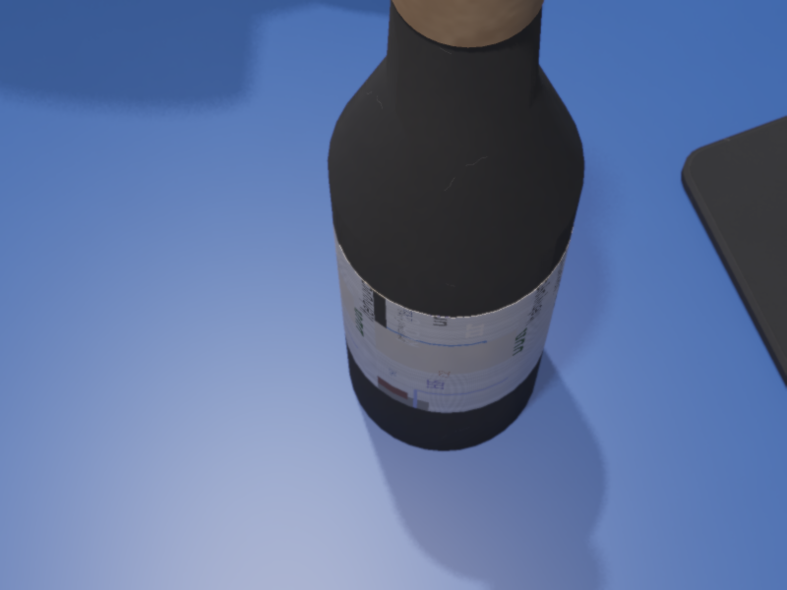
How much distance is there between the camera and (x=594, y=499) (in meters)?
0.470

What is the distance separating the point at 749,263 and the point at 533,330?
0.116 metres

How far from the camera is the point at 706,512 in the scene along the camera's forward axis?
46.8 cm

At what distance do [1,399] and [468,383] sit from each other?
15.8 centimetres

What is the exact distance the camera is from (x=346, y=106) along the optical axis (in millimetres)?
359

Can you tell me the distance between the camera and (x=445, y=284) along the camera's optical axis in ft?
1.150

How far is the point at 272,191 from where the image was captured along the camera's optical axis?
0.510m

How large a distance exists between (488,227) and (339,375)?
0.159 m

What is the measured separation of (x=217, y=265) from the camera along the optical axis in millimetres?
500

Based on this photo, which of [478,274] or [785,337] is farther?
[785,337]

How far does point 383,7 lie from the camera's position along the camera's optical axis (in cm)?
53.6

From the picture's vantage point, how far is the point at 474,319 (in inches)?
14.60

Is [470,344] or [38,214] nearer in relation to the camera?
[470,344]

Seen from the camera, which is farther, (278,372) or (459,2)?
(278,372)

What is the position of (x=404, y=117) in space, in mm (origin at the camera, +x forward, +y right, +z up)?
(317, 2, 37)

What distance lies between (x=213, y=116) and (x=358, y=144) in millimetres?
191

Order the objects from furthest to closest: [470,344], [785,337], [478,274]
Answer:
[785,337] > [470,344] > [478,274]

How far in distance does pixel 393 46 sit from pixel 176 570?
0.716 ft

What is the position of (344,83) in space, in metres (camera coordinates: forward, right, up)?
(0.525, -0.017, 0.072)

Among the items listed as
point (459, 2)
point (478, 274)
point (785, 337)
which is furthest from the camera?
point (785, 337)

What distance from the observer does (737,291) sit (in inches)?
19.41

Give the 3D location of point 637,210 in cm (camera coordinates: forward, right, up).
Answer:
(50.6, 8.0, 2.8)

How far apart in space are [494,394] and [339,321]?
0.077m
